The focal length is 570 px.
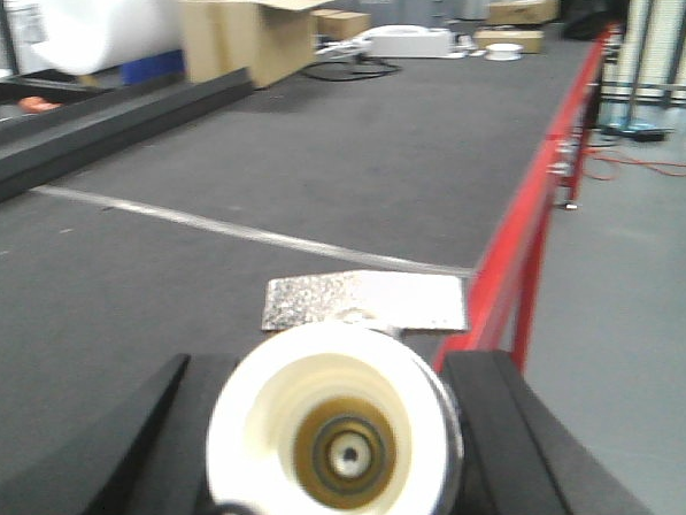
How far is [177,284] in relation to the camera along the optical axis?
79.1 centimetres

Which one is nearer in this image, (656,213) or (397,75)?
(397,75)

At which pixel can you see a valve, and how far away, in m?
[333,437], 0.111 m

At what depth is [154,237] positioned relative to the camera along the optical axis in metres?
0.917

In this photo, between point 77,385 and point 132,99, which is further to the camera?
point 132,99

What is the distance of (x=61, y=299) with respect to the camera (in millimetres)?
765

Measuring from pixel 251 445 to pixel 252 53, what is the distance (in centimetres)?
172.5

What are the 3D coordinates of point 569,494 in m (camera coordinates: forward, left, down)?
(0.078, -0.029, 0.031)

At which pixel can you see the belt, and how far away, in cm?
[322,148], 124.0 cm

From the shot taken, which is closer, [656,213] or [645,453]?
[645,453]

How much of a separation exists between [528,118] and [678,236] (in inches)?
52.22

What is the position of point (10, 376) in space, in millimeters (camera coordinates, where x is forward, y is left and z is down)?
(632, 359, 128)

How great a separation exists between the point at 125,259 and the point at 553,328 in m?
1.405

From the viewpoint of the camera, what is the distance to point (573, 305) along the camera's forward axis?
6.364ft

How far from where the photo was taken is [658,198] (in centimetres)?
259.2

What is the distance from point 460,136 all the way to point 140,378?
35.08 inches

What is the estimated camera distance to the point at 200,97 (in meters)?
1.492

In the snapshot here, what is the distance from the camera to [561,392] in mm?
1614

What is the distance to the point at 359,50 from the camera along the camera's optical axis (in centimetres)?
213.0
